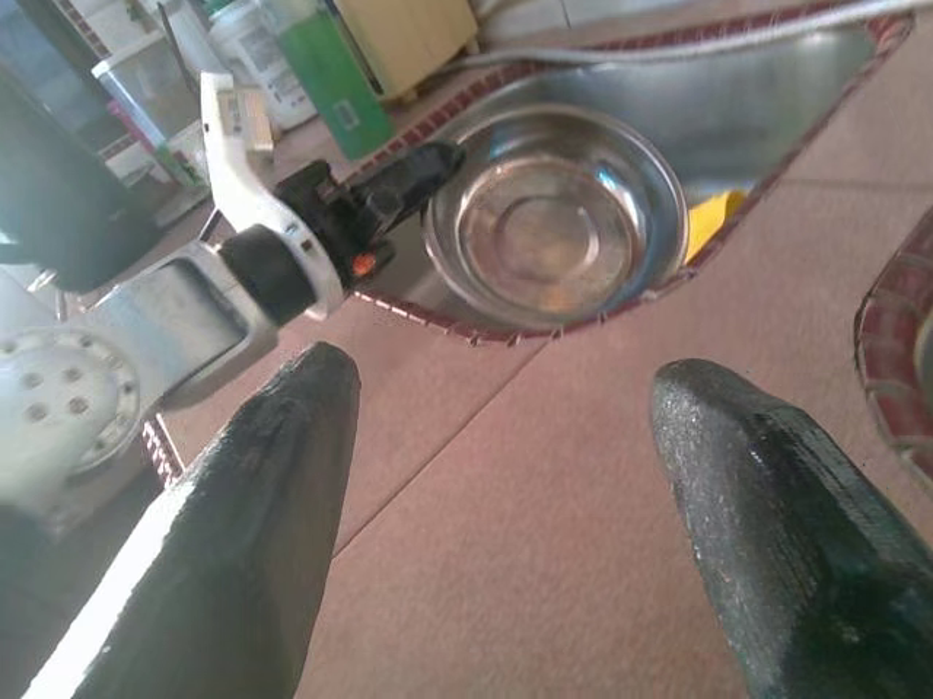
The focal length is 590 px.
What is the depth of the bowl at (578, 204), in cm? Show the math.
Physical size ≈ 13.1 cm
Edges: (429, 251), (674, 175)
Apparent size = √((674 − 429)² + (251 − 175)²) = 257 px
Distance = focal length × physical size ÷ apparent size = 590 × 13.1 ÷ 257 = 30.1 cm
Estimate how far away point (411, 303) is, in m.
0.337
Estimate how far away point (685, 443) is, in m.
0.088
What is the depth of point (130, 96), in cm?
82.0
